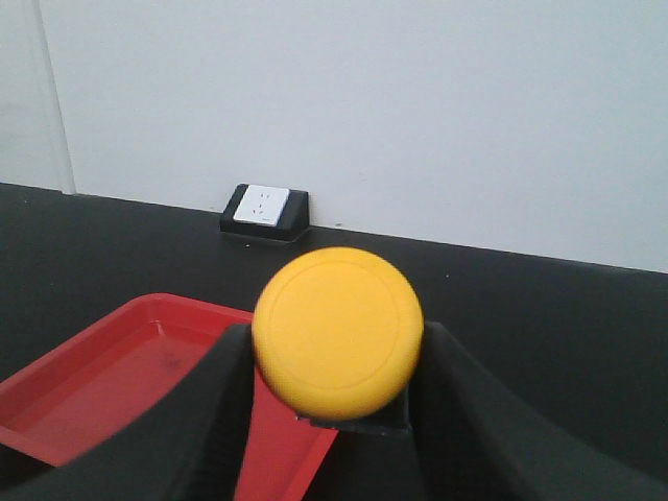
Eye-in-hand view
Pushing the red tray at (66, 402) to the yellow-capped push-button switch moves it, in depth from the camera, closer
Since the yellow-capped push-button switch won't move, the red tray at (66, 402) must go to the right in the image to meet it.
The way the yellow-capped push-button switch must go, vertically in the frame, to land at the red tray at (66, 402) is down.
